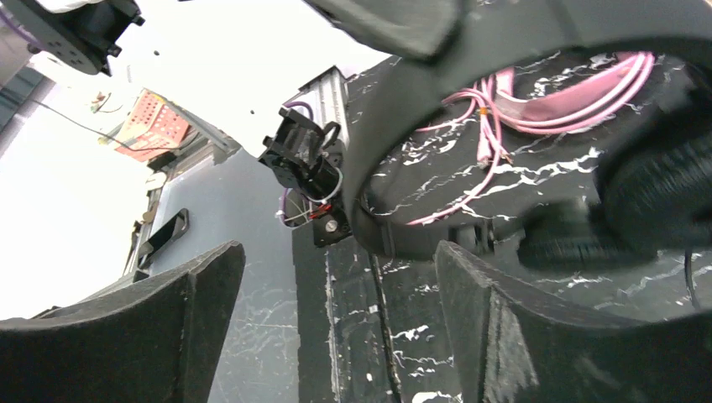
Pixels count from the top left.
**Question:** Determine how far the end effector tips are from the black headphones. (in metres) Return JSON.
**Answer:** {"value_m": 0.105}

